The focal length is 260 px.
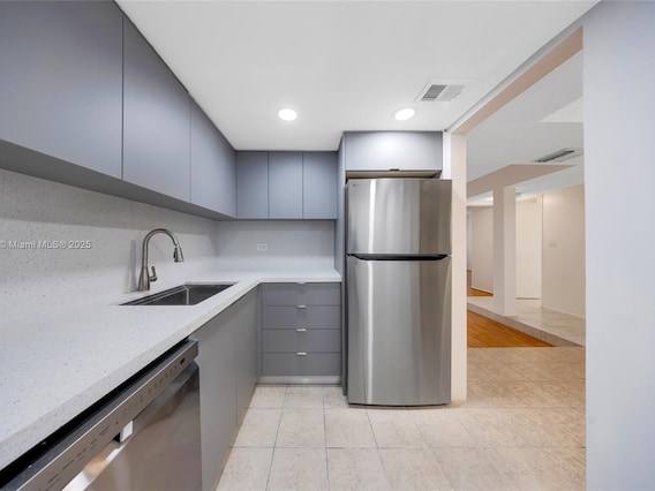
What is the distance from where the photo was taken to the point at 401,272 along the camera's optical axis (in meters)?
1.93

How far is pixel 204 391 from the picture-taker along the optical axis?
1.11 m

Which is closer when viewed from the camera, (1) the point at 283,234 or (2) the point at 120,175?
(2) the point at 120,175

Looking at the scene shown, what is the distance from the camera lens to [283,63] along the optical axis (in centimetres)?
129

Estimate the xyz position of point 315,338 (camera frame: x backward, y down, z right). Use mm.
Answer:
(-2233, 802, -118)

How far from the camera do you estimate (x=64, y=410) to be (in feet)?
1.53

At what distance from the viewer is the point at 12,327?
85 centimetres

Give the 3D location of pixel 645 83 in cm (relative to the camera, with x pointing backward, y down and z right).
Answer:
(-88, -51, 99)

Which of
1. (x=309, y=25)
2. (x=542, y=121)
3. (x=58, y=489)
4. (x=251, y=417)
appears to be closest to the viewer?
(x=58, y=489)

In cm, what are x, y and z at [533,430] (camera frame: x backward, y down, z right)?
(-182, 124, 136)

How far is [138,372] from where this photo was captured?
0.74m

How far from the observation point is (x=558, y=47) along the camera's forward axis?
1.21 meters

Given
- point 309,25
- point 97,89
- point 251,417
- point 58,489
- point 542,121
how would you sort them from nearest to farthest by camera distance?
point 58,489 → point 97,89 → point 309,25 → point 251,417 → point 542,121

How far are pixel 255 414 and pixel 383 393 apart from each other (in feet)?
3.13

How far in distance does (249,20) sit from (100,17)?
0.52 m

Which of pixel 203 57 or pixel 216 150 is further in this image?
pixel 216 150

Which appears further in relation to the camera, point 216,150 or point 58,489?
point 216,150

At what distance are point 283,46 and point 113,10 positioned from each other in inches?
25.5

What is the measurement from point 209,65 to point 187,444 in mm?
1685

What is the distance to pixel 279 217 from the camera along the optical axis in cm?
258

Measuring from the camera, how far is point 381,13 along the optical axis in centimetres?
103

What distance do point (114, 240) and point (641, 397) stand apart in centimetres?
230

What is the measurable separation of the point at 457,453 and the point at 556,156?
3.23 m
